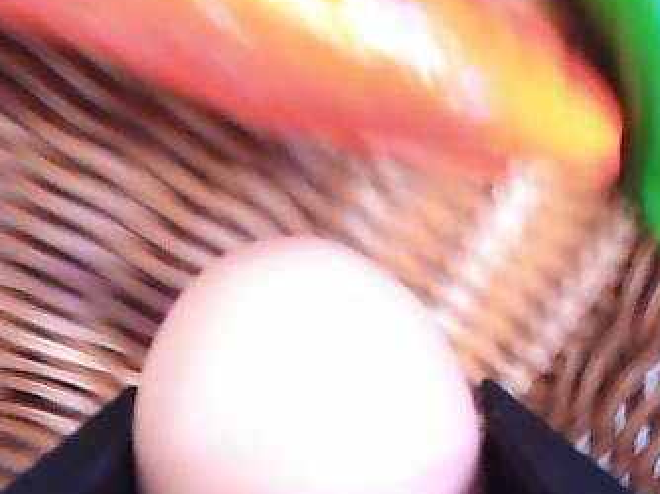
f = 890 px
Q: Camera-to-spot at pixel (265, 307) range? A rough figure will do.
A: approx. 0.09m
Q: Camera-to-spot at pixel (487, 48) range? A rough figure will do.
A: approx. 0.13m
Q: Camera-to-spot at pixel (512, 309) range? A rough figure will do.
A: approx. 0.17m
Q: Camera-to-pinkish egg seen at (311, 451) range? A rough figure will do.
A: approx. 0.08m
